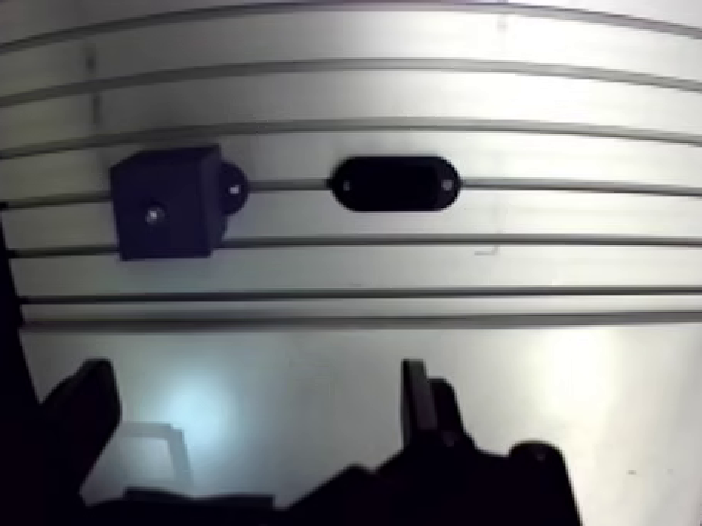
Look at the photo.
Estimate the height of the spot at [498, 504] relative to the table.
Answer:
39.3 cm
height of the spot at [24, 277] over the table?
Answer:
0.0 cm
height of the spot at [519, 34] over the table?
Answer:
0.0 cm
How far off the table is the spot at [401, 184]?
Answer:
1.6 cm
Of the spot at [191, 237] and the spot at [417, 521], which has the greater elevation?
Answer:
the spot at [417, 521]
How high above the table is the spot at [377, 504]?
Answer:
41.0 cm
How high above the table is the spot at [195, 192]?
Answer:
6.9 cm
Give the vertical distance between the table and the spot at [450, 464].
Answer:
39.4 cm
